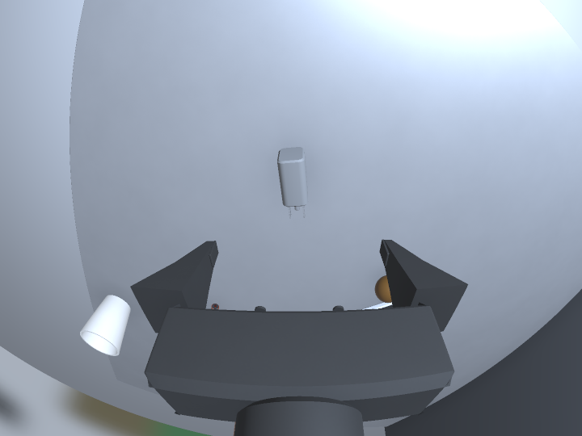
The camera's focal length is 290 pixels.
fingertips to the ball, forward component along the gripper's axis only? Around 7.8 centimeters.
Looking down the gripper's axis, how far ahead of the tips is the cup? Around 5.4 centimeters.
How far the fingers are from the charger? Around 7.1 centimeters.
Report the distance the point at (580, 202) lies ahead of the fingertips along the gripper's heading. Around 9.7 centimeters.
